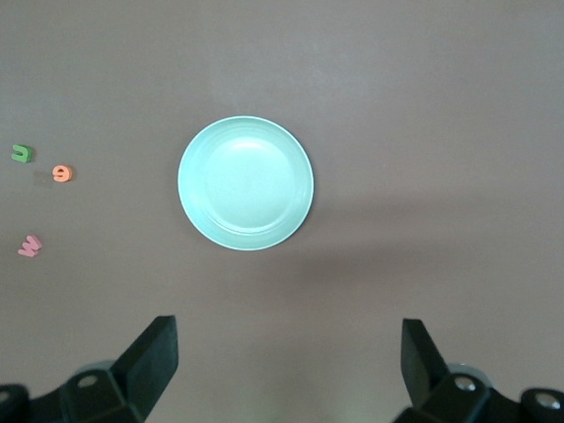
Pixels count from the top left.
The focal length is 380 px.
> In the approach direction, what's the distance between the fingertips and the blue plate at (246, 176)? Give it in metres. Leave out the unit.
0.418
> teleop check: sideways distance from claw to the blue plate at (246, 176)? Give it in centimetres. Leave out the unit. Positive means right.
-9.2
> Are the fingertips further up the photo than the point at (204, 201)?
no
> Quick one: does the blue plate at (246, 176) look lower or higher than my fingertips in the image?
higher
